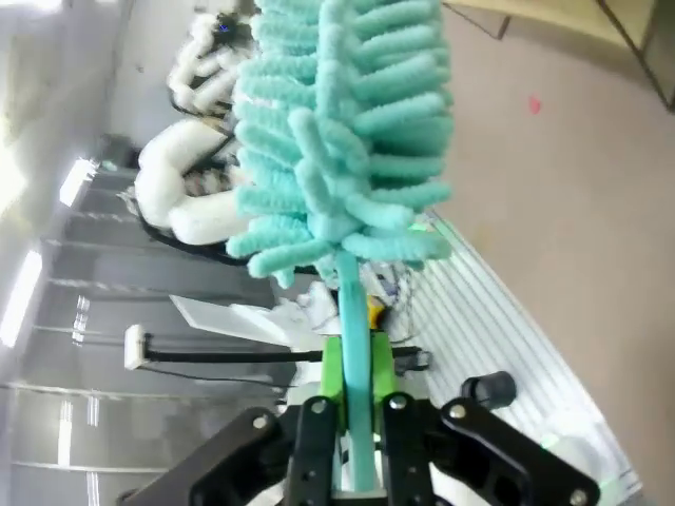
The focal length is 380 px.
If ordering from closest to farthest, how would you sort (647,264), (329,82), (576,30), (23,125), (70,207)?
(329,82)
(576,30)
(647,264)
(23,125)
(70,207)

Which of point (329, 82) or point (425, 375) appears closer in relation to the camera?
point (329, 82)

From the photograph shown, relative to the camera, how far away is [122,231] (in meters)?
3.88

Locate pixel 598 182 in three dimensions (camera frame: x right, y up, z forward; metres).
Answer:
(0.381, 0.115, 0.457)

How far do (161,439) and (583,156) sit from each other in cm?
289.3

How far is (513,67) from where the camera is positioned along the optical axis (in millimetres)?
595

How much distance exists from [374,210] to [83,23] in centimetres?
424.1

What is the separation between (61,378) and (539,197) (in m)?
3.12

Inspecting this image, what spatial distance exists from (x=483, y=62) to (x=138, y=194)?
80.7cm

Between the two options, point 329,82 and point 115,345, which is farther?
point 115,345

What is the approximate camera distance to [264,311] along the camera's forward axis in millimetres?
1233

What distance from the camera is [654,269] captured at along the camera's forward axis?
37.6 centimetres

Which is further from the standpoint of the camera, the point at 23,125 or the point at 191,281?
the point at 191,281

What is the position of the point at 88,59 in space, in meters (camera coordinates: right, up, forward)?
(-2.773, 2.239, 3.129)

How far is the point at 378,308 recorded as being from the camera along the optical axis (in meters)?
1.11

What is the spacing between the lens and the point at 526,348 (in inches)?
27.40

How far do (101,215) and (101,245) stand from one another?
54.6cm

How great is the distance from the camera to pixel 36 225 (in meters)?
2.75

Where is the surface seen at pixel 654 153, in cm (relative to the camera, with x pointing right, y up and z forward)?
(43.0, 14.7, 37.2)

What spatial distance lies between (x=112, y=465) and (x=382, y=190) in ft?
9.22

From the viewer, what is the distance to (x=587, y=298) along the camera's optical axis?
1.527ft

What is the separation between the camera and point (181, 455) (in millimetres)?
2325

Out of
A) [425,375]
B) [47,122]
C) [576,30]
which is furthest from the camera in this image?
[47,122]
